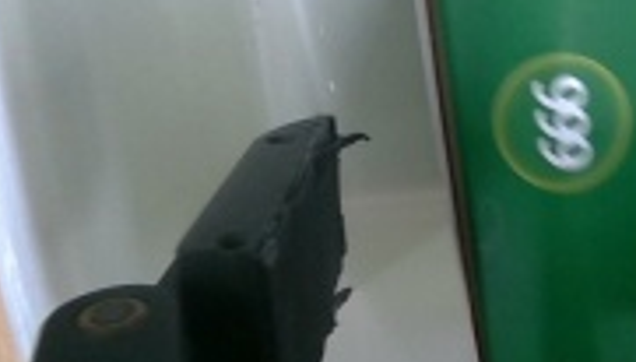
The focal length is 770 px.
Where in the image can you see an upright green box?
[553, 114]

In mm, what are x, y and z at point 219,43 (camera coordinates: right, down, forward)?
(-27, -40, 230)

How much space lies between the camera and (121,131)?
0.228 meters

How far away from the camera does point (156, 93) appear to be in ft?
0.750

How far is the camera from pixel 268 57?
23.3 cm

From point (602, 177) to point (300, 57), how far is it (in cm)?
16.4

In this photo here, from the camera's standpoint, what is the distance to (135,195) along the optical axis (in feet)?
0.755

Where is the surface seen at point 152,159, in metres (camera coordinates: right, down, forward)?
(-0.045, -0.006, 0.231)

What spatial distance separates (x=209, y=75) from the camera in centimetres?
23.1

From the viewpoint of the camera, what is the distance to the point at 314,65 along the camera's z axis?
9.25 inches

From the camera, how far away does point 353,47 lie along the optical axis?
0.232 m

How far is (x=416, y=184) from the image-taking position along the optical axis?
9.48 inches
